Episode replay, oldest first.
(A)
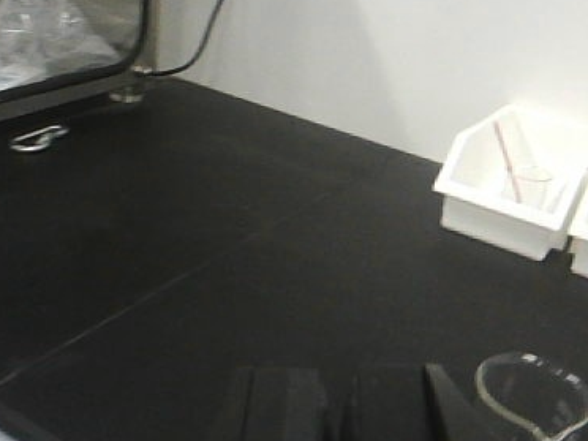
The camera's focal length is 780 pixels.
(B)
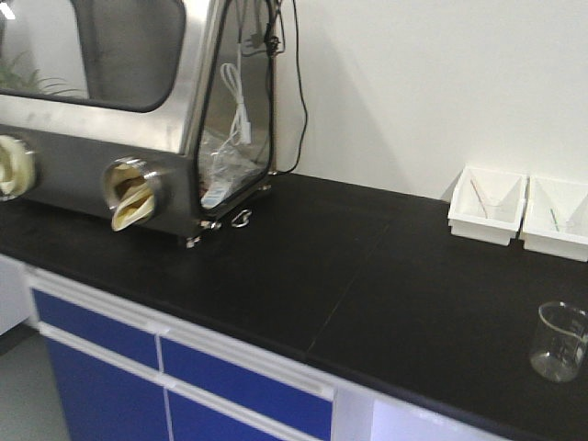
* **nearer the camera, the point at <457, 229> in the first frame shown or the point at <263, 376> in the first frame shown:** The point at <263, 376> in the first frame shown
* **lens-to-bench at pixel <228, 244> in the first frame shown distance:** 0.835 m
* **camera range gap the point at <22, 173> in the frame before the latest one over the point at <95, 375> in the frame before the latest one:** 0.318 m
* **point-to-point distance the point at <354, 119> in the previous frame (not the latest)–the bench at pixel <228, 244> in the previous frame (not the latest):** 0.480 m
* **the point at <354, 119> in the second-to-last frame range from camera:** 1.243 m
